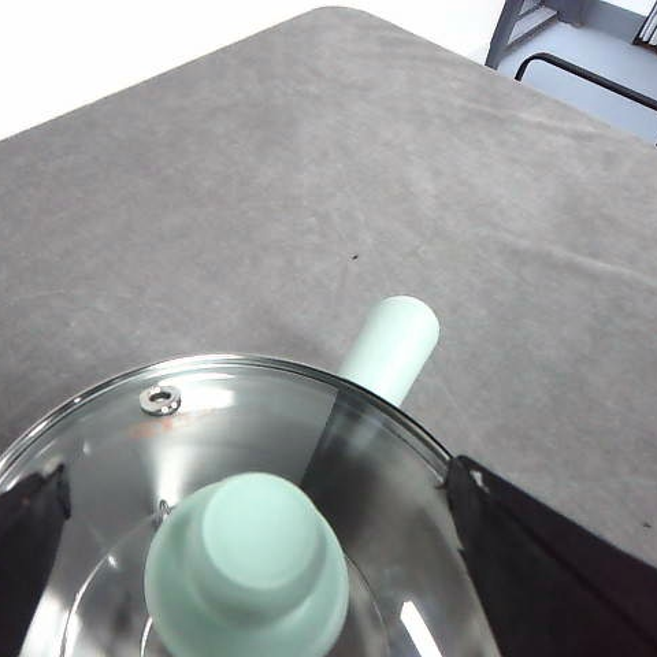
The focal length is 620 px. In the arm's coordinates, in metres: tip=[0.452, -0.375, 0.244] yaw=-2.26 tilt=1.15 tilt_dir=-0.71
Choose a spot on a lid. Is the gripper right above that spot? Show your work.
Lid: pixel (164, 430)
Spot straight below the gripper: (258, 530)
Offset right in the picture ~ -0.028 m
Offset up in the picture ~ 0.051 m
Picture right, in the arm's axes = (cos(yaw), sin(yaw)) = (cos(-2.26), sin(-2.26)) = (-0.636, -0.772)
Picture up, in the arm's axes = (-sin(yaw), cos(yaw)) = (0.772, -0.636)
Move = offset right * picture right + offset up * picture up = -0.028 * (-0.636, -0.772) + 0.051 * (0.772, -0.636) = (0.057, -0.011) m
New position = tip + move = (0.452, -0.375) + (0.057, -0.011) = (0.509, -0.386) m
Distance to move = sqrt(0.057**2 + (-0.011)**2) = 0.058 m
Lined up (within 0.02 m)? 0.058 >= 0.02, so no
